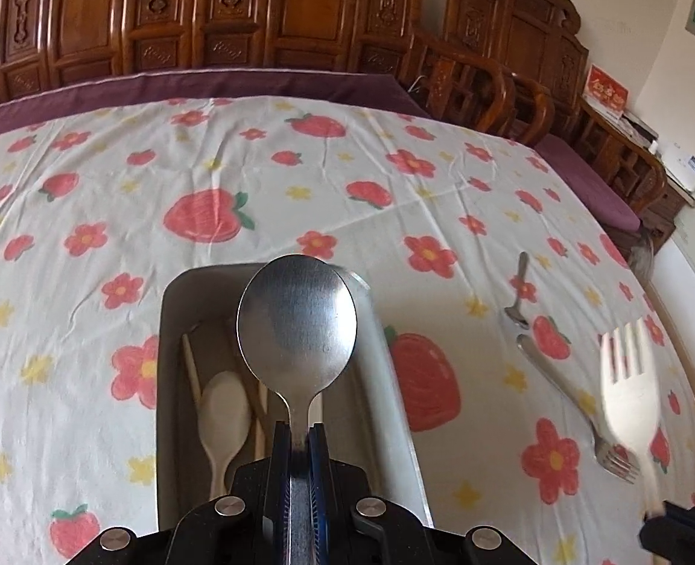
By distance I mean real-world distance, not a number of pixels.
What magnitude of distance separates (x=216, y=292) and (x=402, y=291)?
0.504 feet

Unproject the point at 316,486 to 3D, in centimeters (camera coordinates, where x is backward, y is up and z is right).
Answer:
(-8.0, -4.9, -0.7)

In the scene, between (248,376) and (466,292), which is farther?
(466,292)

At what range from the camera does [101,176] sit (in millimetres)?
330

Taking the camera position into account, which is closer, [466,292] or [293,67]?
[466,292]

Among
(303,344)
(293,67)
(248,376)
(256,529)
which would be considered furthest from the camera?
(293,67)

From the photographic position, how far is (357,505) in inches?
2.87

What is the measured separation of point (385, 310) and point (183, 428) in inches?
6.78

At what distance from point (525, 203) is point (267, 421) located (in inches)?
18.55

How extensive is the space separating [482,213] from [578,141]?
1.300 metres

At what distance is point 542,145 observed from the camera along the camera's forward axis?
1.050 metres

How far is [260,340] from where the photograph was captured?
0.127 metres

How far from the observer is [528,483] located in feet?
0.715

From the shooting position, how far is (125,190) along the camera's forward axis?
0.321 metres

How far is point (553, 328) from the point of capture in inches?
13.06

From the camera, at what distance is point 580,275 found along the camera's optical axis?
0.415 m

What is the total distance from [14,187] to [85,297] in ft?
0.795

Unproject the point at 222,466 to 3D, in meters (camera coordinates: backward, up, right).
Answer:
(-0.168, -0.095, -0.064)

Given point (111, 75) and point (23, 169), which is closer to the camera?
point (23, 169)

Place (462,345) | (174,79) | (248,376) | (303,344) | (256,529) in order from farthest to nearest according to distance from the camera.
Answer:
1. (174,79)
2. (462,345)
3. (248,376)
4. (303,344)
5. (256,529)

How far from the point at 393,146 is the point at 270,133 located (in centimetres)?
16.7

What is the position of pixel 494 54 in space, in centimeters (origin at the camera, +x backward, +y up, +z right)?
(-111.2, 86.2, 56.3)

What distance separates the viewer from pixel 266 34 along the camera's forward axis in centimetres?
93.8
